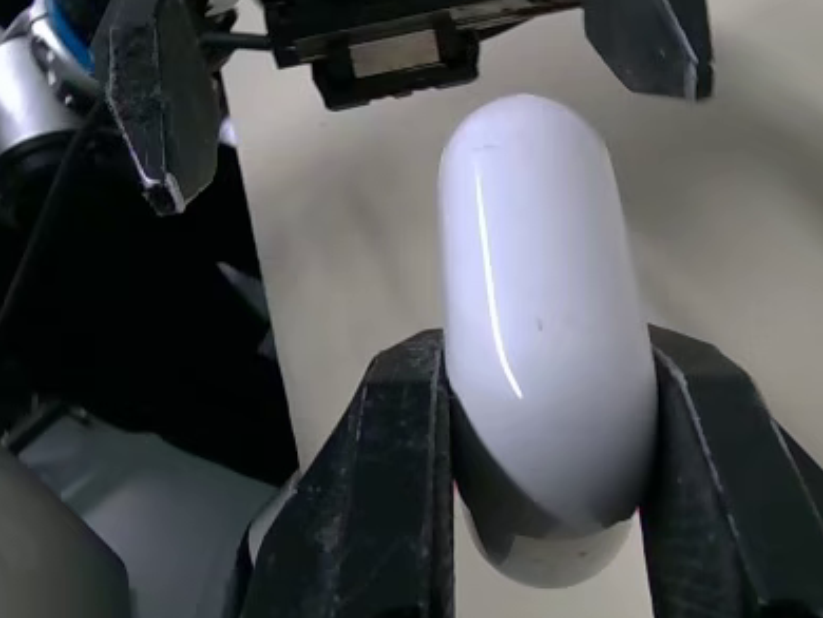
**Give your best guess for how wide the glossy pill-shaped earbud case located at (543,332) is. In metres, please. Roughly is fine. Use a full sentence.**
The glossy pill-shaped earbud case located at (543,332) is roughly 0.02 metres across.

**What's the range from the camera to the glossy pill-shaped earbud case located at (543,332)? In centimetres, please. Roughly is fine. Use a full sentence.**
From the viewpoint of this photo, the glossy pill-shaped earbud case located at (543,332) is 8 centimetres away.

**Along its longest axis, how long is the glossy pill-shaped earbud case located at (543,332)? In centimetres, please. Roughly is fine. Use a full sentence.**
Lengthwise, the glossy pill-shaped earbud case located at (543,332) comes in at around 5 centimetres.

